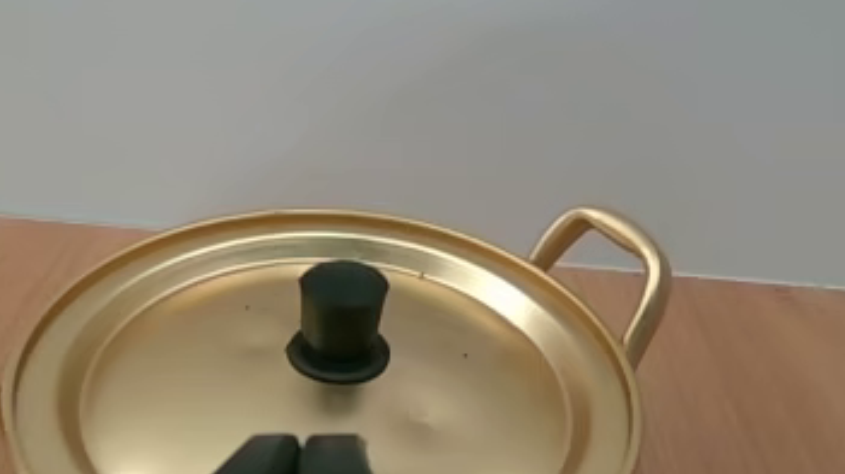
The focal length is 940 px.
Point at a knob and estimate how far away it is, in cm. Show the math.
Pixel: (338, 345)
Edge pixels: (338, 261), (338, 383)
Size in pixels = 383 - 261 = 122 px
Actual size ≈ 3.1 cm
Distance = focal length · actual size / size in pixels = 940 · 3.1 / 122 = 23.9 cm
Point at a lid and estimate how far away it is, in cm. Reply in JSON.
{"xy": [408, 335], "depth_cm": 26.5}
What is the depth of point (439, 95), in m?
0.409
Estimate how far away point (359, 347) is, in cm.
23.6
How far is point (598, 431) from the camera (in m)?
0.239
